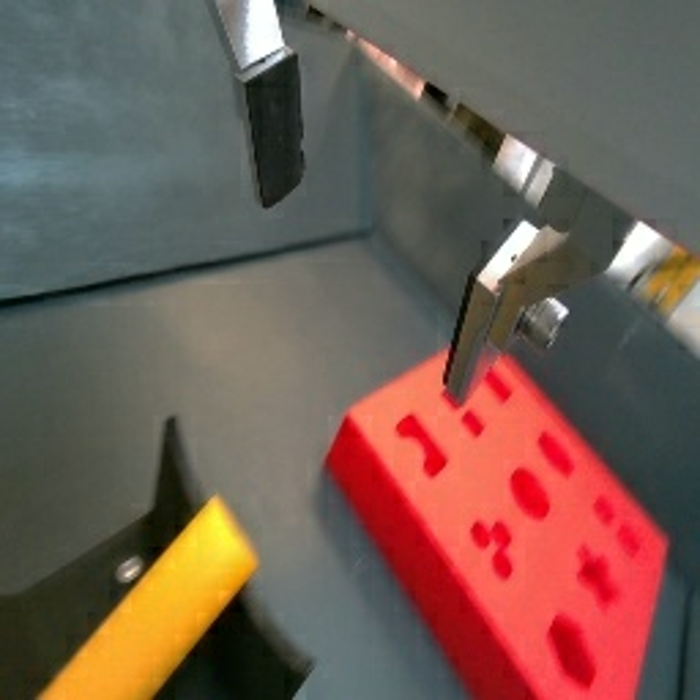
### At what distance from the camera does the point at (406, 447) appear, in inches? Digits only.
12.8

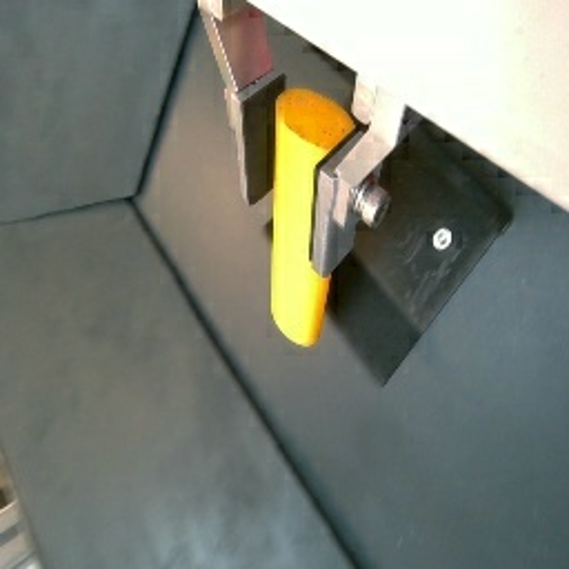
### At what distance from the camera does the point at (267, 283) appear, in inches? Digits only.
12.2

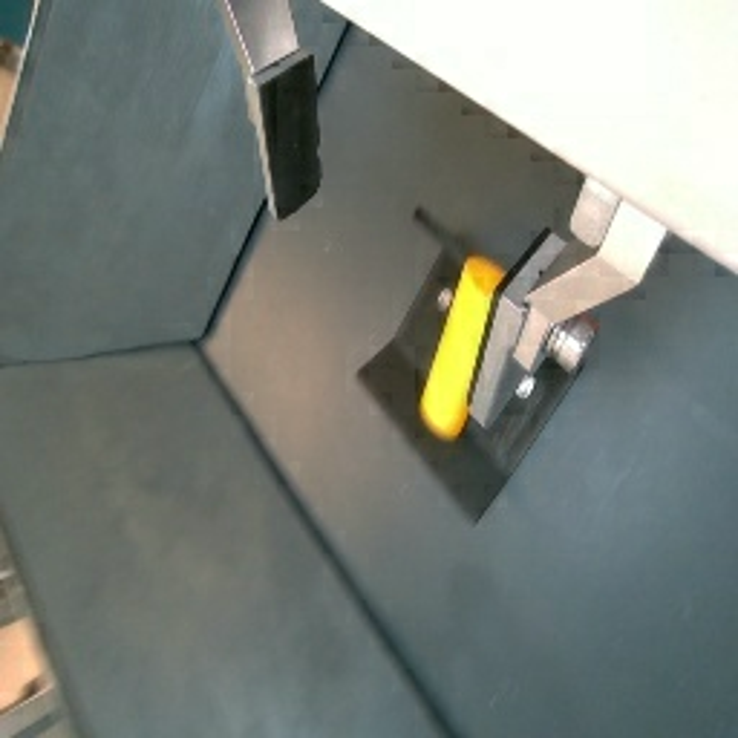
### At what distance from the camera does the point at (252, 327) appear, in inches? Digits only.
17.5

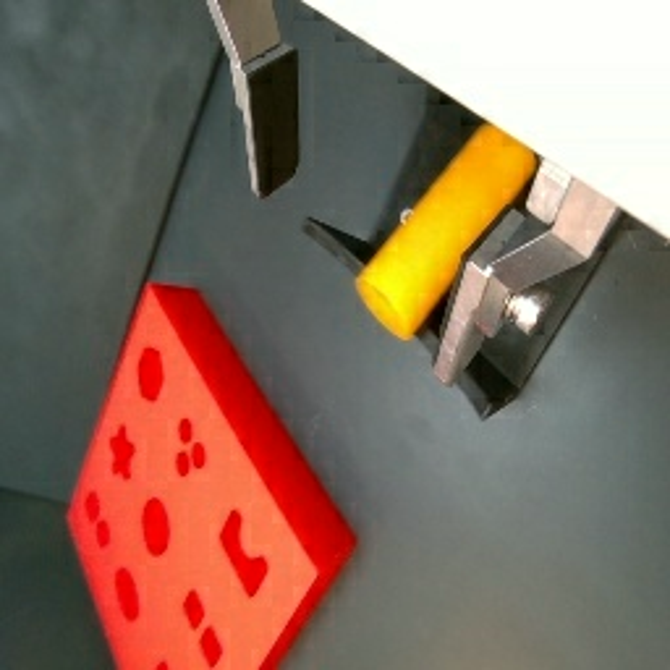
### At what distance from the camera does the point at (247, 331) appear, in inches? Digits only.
13.8

